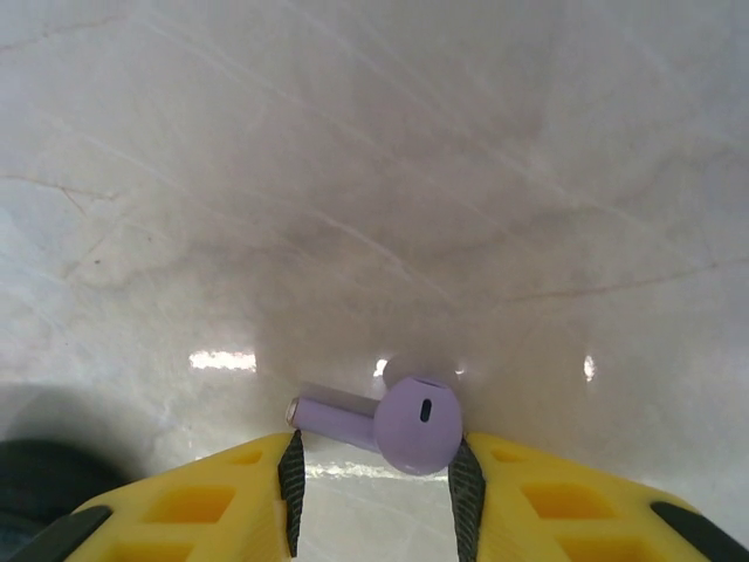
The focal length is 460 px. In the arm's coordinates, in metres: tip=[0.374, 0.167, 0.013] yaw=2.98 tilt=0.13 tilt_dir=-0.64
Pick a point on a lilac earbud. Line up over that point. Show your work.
Lilac earbud: pixel (414, 430)
Spot straight below the gripper: (376, 456)
Error right in the image: about 0.008 m
Error up in the image: about 0.012 m
Image right, in the arm's axes = (cos(yaw), sin(yaw)) = (cos(2.98), sin(2.98)) = (-0.987, 0.161)
Image up, in the arm's axes = (-sin(yaw), cos(yaw)) = (-0.161, -0.987)
Move = error right * image right + error up * image up = 0.008 * (-0.987, 0.161) + 0.012 * (-0.161, -0.987) = (-0.010, -0.011) m
New position = tip + move = (0.374, 0.167) + (-0.010, -0.011) = (0.364, 0.156) m
Length of the move = sqrt((-0.010)^2 + (-0.011)^2) = 0.015 m
Lined up already (within 0.02 m)? 0.015 < 0.02, so yes
